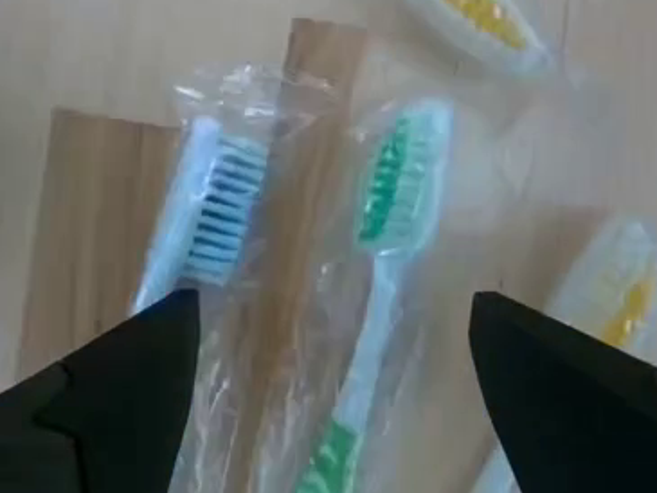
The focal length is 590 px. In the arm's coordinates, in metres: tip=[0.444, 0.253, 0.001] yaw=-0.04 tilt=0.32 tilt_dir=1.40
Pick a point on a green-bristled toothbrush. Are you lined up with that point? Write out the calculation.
Green-bristled toothbrush: pixel (398, 206)
Going straight down, the gripper lands at: (330, 306)
Error right in the picture ≈ 0.013 m
Error up in the picture ≈ 0.021 m
Picture right, in the arm's axes = (cos(yaw), sin(yaw)) = (cos(-0.04), sin(-0.04)) = (0.999, -0.040)
Picture up, in the arm's axes = (-sin(yaw), cos(yaw)) = (0.040, 0.999)
Move = error right × picture right + error up × picture up = 0.013 × (0.999, -0.040) + 0.021 × (0.040, 0.999) = (0.014, 0.020) m
Target = tip + move = (0.444, 0.253) + (0.014, 0.020) = (0.458, 0.273) m
Distance to move = √(0.014² + 0.020²) = 0.024 m
Lined up (within 0.02 m)? 0.024 ≥ 0.02, so no
